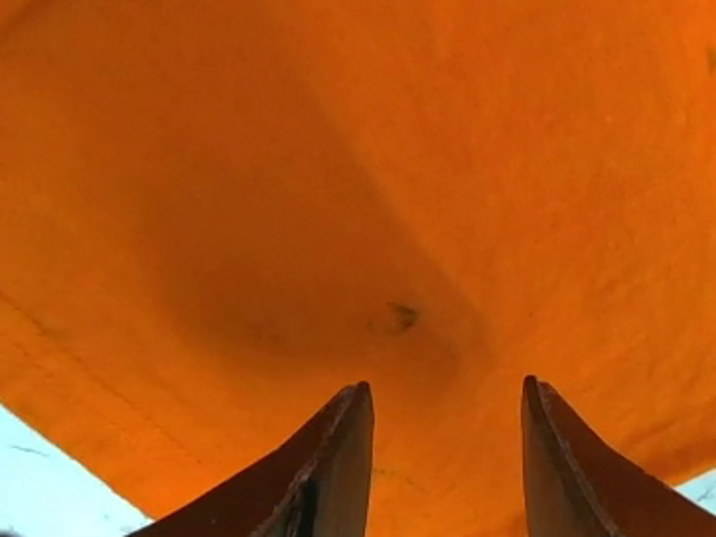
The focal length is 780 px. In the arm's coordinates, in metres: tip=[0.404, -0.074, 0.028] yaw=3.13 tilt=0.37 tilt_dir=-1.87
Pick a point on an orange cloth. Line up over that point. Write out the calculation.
Orange cloth: pixel (460, 105)
Spot straight below the gripper: (435, 355)
Offset right in the picture: about 0.005 m
Offset up in the picture: about 0.053 m
Picture right, in the arm's axes = (cos(yaw), sin(yaw)) = (cos(3.13), sin(3.13)) = (-1.000, 0.012)
Picture up, in the arm's axes = (-sin(yaw), cos(yaw)) = (-0.012, -1.000)
Move = offset right * picture right + offset up * picture up = 0.005 * (-1.000, 0.012) + 0.053 * (-0.012, -1.000) = (-0.006, -0.053) m
New position = tip + move = (0.404, -0.074) + (-0.006, -0.053) = (0.398, -0.127) m
Length of the move = sqrt((-0.006)^2 + (-0.053)^2) = 0.053 m
Already lined up (within 0.02 m)? 0.053 >= 0.02, so no
